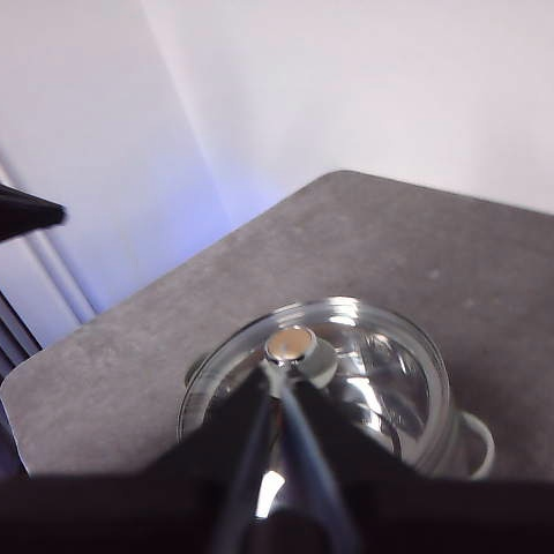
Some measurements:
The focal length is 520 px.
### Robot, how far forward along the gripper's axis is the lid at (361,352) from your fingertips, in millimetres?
~343 millimetres

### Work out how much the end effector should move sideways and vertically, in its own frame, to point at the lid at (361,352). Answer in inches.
right by 3.4 inches, down by 7.4 inches

